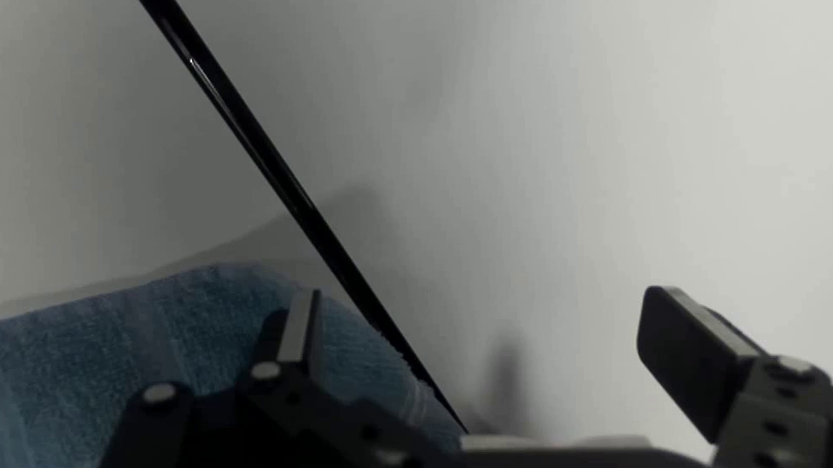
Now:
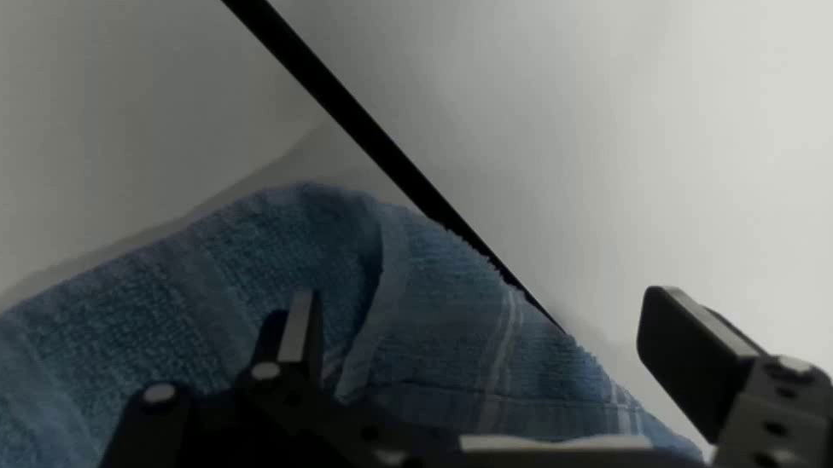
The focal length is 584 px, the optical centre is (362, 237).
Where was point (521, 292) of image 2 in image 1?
[431, 389]
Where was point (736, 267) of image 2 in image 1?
[640, 401]
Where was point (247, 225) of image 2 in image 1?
[198, 290]
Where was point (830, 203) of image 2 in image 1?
hidden
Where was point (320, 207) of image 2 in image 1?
[263, 286]
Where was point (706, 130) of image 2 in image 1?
[626, 275]
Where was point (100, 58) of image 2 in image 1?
[106, 138]
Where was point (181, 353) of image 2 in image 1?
[119, 388]
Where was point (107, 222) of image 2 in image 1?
[83, 268]
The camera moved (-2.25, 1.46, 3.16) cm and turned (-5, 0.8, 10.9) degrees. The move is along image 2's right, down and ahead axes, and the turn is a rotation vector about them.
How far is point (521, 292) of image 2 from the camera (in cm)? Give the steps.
In image 1: (431, 389)
Lens distortion: small
Corrected for the turn = (431, 389) rotated by (5, -0.8, -10.9) degrees = (444, 321)
Parallax in x = 444 - 521 = -77 px
Pixels from centre = 444 - 362 = 82 px
Depth = (focal length × move right - pixels from centre × move ahead) / parallax = (584 × (-2.25) - 82 × 3.16) / (-77) = (-1314 - 259.12) / (-77) = -1573.12 / (-77) = 20.4 cm
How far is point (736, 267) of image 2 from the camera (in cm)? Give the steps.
In image 1: (640, 401)
Lens distortion: small
Corrected for the turn = (640, 401) rotated by (5, -0.8, -10.9) degrees = (646, 294)
Parallax in x = 646 - 736 = -90 px
Pixels from centre = 646 - 362 = 284 px
Depth = (focal length × move right - pixels from centre × move ahead) / parallax = (584 × (-2.25) - 284 × 3.16) / (-90) = (-1314 - 897.44) / (-90) = -2211.44 / (-90) = 24.6 cm
